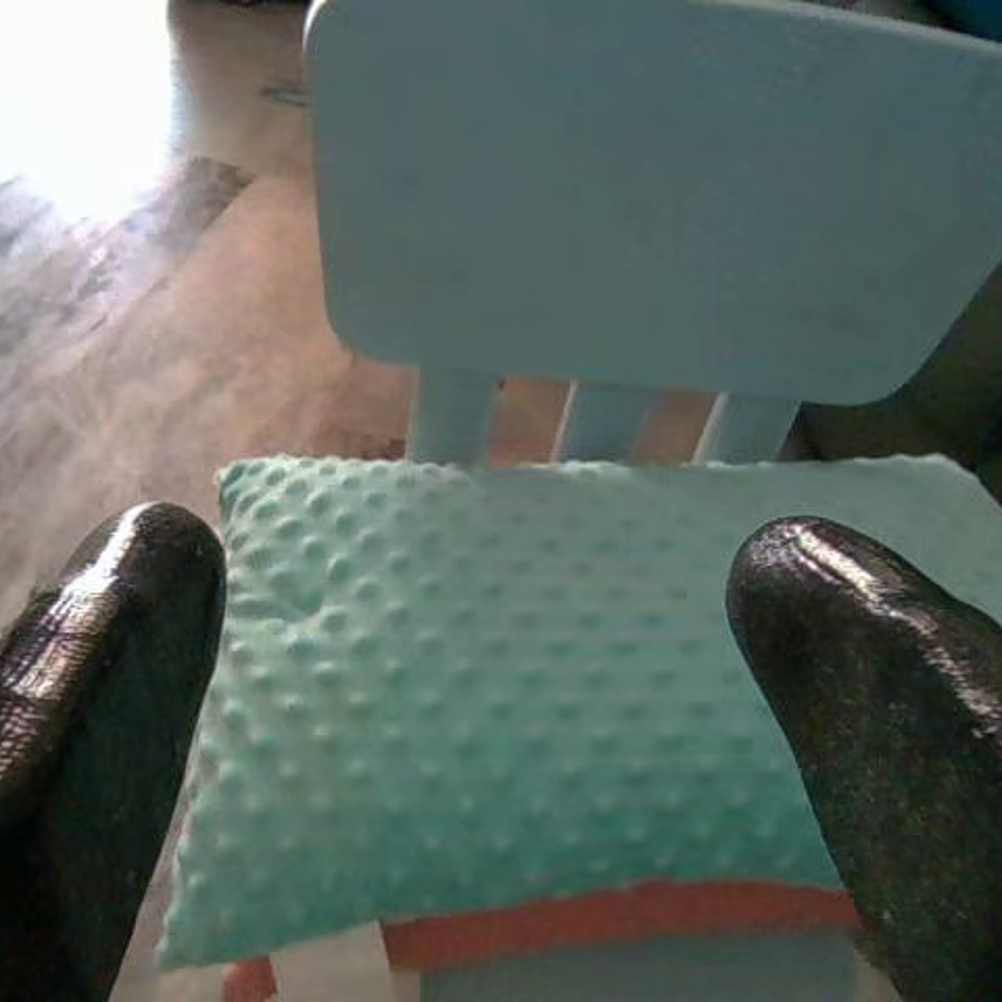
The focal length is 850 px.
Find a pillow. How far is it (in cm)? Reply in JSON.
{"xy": [527, 689], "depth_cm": 37.1}
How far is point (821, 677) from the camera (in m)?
0.086
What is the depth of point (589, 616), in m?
0.396
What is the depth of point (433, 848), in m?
0.349
